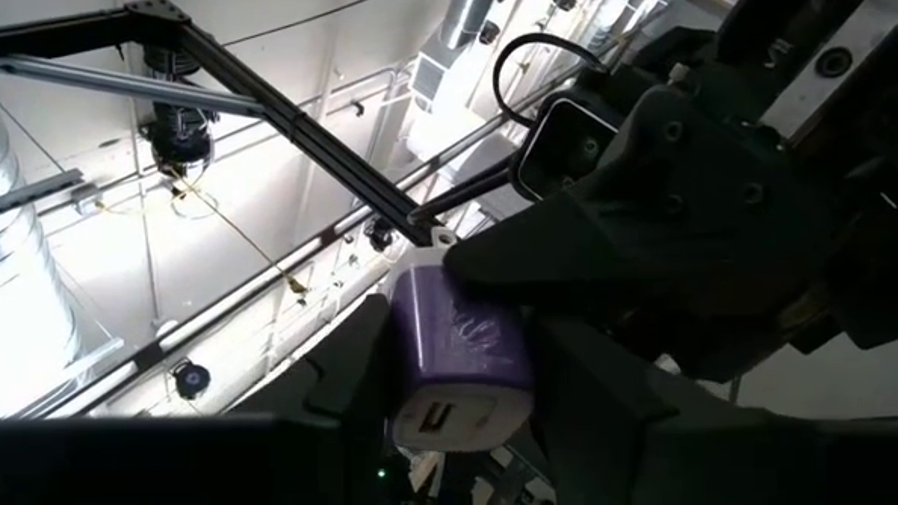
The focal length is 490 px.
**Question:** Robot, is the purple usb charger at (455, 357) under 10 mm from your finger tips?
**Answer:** no

